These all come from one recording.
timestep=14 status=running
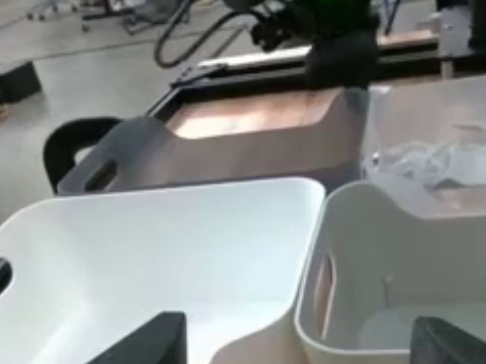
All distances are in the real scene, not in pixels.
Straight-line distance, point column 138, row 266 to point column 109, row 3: 4731 mm.
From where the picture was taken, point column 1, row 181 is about 3330 mm away.
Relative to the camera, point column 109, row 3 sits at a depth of 4883 mm.
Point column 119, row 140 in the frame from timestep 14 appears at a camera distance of 550 mm.
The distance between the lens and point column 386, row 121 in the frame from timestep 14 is 644 mm.
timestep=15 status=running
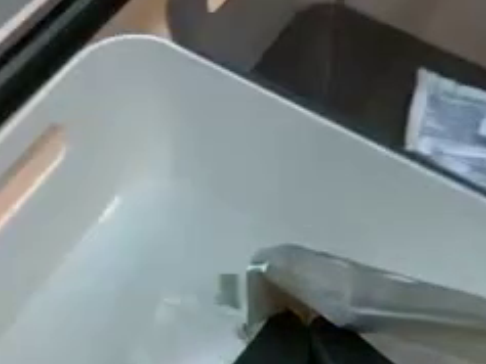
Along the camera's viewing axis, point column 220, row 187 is 288 mm out.
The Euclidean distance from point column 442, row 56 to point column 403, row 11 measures 30 mm.
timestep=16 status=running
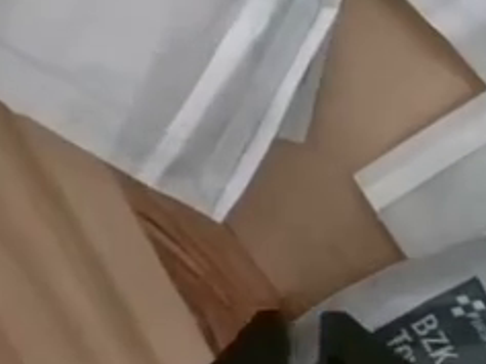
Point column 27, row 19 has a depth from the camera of 87 mm.
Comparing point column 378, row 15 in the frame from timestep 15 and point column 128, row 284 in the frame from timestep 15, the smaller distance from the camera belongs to point column 128, row 284 in the frame from timestep 15.
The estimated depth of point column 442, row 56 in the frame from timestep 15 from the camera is 345 mm.
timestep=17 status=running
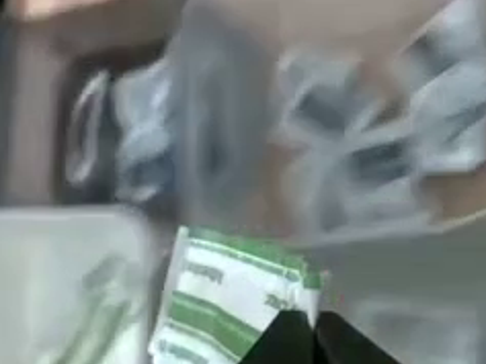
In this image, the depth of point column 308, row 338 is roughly 93 mm.
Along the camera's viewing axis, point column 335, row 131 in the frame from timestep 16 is 92 mm out.
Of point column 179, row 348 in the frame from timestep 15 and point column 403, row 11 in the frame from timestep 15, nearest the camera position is point column 179, row 348 in the frame from timestep 15.
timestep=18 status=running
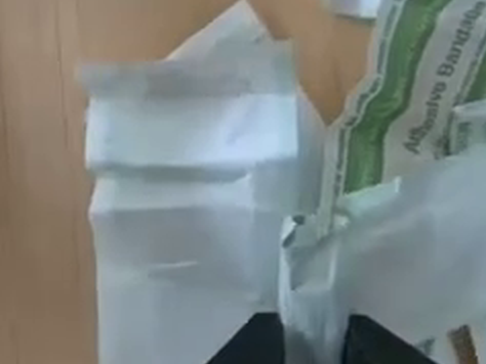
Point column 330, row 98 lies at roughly 113 mm from the camera.
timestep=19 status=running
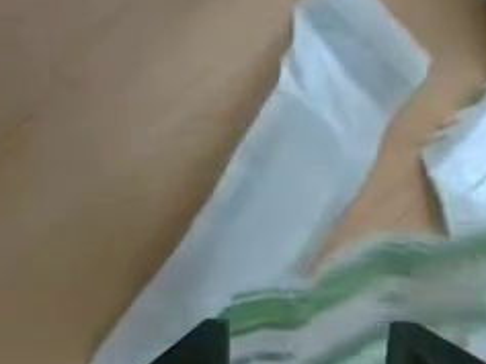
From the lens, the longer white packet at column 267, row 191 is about 118 mm away.
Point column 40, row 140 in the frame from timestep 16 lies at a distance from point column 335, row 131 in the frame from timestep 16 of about 41 mm.
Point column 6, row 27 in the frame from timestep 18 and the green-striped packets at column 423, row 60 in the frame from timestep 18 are 69 mm apart.
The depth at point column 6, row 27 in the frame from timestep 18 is 112 mm.
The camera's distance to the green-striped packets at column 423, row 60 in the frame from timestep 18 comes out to 113 mm.
